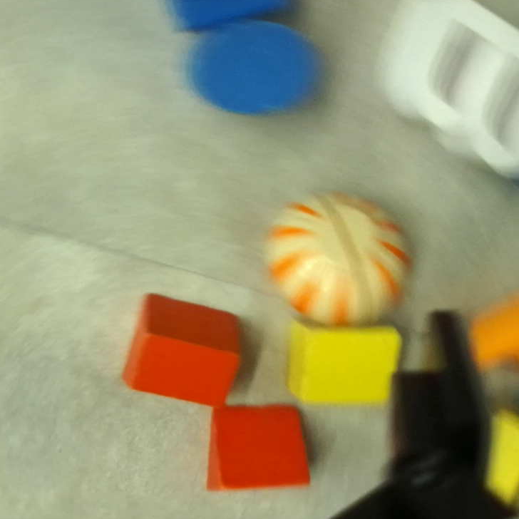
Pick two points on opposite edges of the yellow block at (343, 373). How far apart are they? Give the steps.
Physical size ≈ 3.4 cm
Opposite edges: (342, 404), (346, 327)
Size in the image = sqrt((346 - 342)^2 + (404 - 327)^2) = 77 px
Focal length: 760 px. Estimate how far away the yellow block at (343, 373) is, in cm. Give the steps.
Distance = focal length * physical size / size in the image = 760 * 3.4 / 77 = 33.6 cm
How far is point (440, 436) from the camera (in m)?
0.11
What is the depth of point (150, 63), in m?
0.29
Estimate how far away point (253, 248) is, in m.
0.33
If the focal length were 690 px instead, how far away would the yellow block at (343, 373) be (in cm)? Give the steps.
Distance = focal length * physical size / size in the image = 690 * 3.4 / 77 = 30.5 cm
